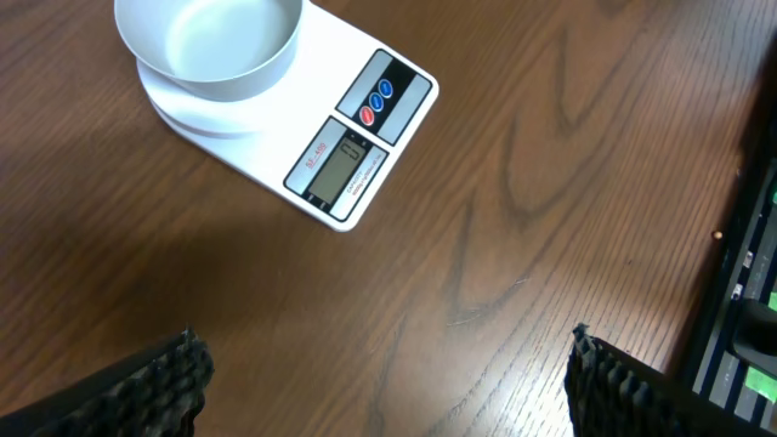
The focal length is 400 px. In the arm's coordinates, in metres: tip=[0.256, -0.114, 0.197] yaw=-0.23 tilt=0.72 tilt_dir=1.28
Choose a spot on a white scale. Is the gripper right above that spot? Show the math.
White scale: pixel (317, 135)
Going straight down, the gripper lands at: (375, 336)
Gap right in the picture ≈ -0.048 m
Gap up in the picture ≈ 0.149 m
Picture right, in the arm's axes = (cos(yaw), sin(yaw)) = (cos(-0.23), sin(-0.23)) = (0.974, -0.228)
Picture up, in the arm's axes = (-sin(yaw), cos(yaw)) = (0.228, 0.974)
Move = gap right × picture right + gap up × picture up = -0.048 × (0.974, -0.228) + 0.149 × (0.228, 0.974) = (-0.013, 0.156) m
Goal = tip + move = (0.256, -0.114) + (-0.013, 0.156) = (0.243, 0.042) m
Length of the move = √((-0.013)² + 0.156²) = 0.157 m
Lined up (within 0.02 m)? 0.157 ≥ 0.02, so no
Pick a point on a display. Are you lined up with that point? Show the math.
Display: pixel (344, 162)
Going straight down, the gripper lands at: (375, 336)
Gap right in the picture ≈ -0.027 m
Gap up in the picture ≈ 0.129 m
Picture right, in the arm's axes = (cos(yaw), sin(yaw)) = (cos(-0.23), sin(-0.23)) = (0.974, -0.228)
Picture up, in the arm's axes = (-sin(yaw), cos(yaw)) = (0.228, 0.974)
Move = gap right × picture right + gap up × picture up = -0.027 × (0.974, -0.228) + 0.129 × (0.228, 0.974) = (0.003, 0.132) m
Goal = tip + move = (0.256, -0.114) + (0.003, 0.132) = (0.259, 0.018) m
Length of the move = √(0.003² + 0.132²) = 0.132 m
Lined up (within 0.02 m)? 0.132 ≥ 0.02, so no
